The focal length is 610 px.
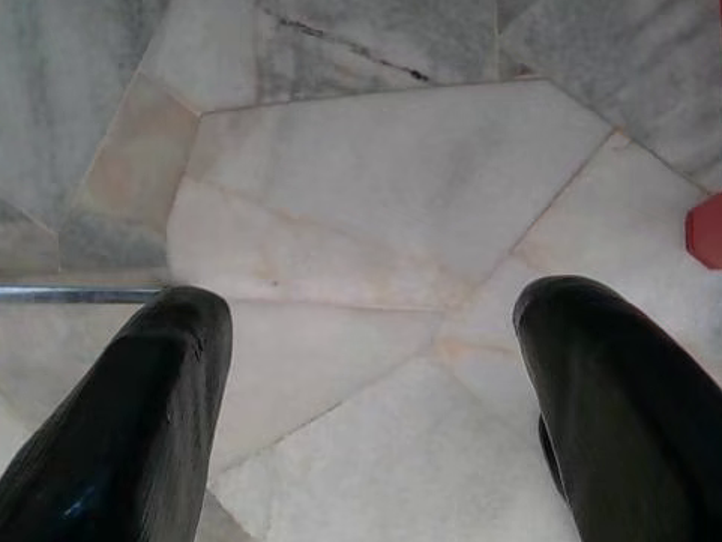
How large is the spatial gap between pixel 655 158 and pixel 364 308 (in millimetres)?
350

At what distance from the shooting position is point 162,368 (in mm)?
69

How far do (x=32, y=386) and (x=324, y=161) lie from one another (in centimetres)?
52.6

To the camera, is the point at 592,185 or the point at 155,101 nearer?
the point at 592,185

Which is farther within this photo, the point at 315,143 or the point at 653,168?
the point at 315,143

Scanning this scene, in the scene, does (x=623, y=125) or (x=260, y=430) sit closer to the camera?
(x=623, y=125)

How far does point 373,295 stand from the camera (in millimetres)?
719

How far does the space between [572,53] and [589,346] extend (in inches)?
26.09

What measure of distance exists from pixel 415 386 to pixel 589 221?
263 millimetres

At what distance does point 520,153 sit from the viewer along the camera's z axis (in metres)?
0.678

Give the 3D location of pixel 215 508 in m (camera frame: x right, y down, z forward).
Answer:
(-0.184, 0.302, 0.769)

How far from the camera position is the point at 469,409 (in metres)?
0.691

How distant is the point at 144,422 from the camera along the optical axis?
6.1 centimetres

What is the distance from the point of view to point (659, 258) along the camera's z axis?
64.4cm

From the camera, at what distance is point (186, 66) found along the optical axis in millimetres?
786

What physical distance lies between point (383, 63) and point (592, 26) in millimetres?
227

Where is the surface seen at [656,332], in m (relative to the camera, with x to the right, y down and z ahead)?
(0.038, 0.008, 0.080)

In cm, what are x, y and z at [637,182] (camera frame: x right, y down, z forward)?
(28.8, -9.2, 65.0)

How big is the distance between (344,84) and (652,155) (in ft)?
1.137

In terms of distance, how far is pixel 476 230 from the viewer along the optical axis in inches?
27.13

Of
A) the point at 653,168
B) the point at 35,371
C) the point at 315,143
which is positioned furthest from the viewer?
the point at 35,371

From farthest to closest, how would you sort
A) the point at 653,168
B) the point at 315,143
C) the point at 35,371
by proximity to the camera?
the point at 35,371
the point at 315,143
the point at 653,168

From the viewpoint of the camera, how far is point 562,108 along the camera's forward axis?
0.668m
